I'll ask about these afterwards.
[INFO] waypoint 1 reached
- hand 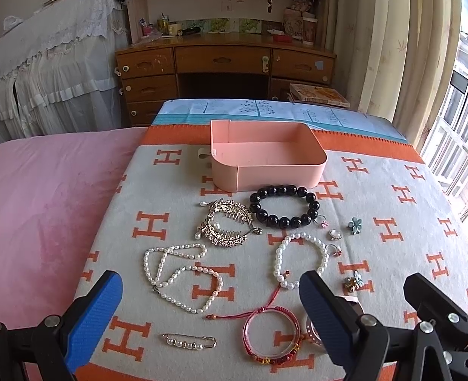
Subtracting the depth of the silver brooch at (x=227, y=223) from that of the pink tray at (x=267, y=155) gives ten centimetres.
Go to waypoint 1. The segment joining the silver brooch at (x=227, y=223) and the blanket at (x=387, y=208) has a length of twenty-seven centimetres.
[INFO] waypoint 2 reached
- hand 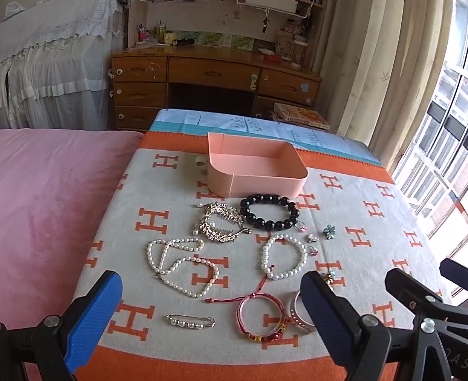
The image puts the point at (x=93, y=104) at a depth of one hundred fifteen centimetres.
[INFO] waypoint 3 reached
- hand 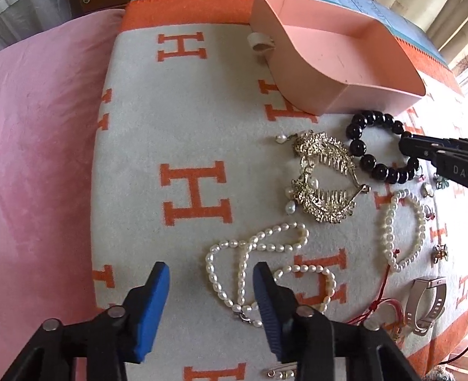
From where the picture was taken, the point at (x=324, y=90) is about sixteen centimetres away.
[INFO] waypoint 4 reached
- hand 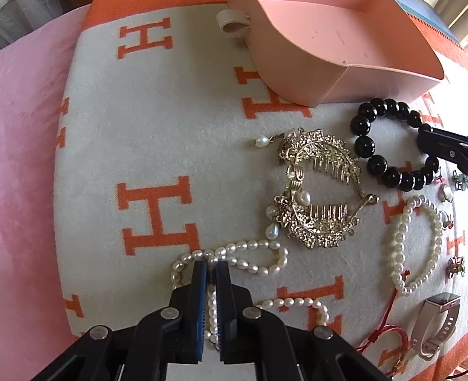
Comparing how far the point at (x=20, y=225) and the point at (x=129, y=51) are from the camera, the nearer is the point at (x=129, y=51).
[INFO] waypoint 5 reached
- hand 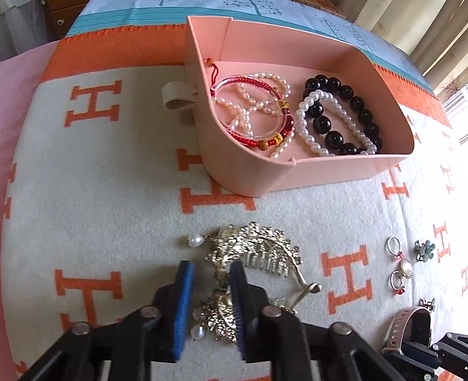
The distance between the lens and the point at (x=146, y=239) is thirteen centimetres.
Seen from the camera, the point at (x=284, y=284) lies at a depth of fourteen centimetres.
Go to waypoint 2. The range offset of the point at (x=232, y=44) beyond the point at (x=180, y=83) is thirty-one centimetres.
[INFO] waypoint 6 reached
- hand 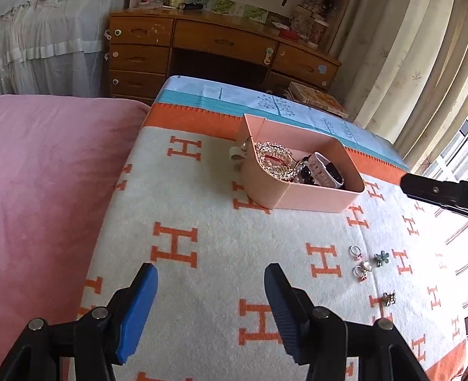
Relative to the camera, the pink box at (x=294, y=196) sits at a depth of twenty-eight centimetres.
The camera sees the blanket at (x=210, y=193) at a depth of twenty-eight centimetres.
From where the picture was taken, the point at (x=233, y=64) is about one hundred eleven centimetres away.
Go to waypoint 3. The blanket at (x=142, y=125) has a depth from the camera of seventeen centimetres.
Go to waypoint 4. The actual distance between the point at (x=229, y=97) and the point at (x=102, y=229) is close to twelve centimetres.
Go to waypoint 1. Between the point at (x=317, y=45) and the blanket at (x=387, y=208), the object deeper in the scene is the point at (x=317, y=45).
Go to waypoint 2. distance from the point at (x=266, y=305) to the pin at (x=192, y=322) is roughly nine centimetres
